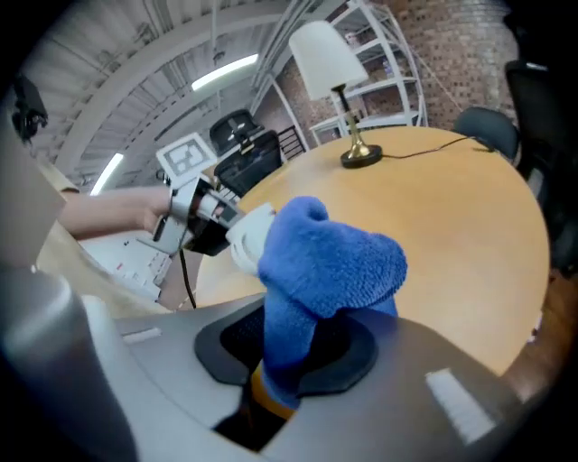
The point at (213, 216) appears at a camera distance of 16.8 cm.
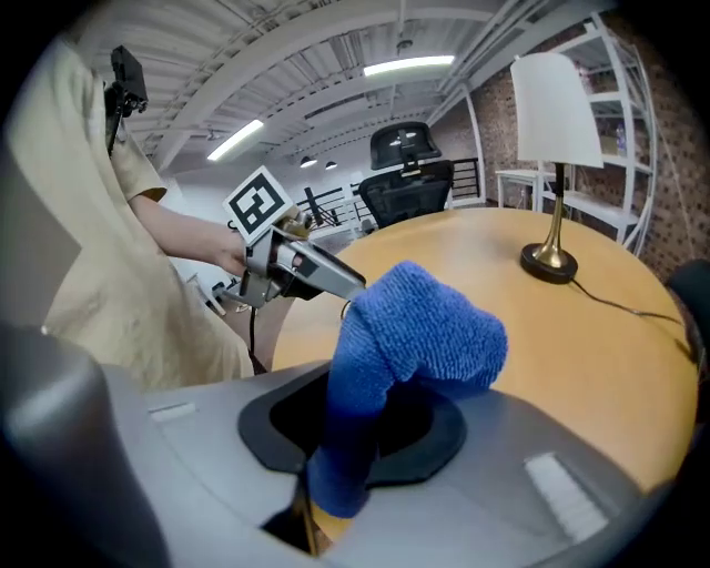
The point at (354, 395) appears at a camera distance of 7.2 cm.
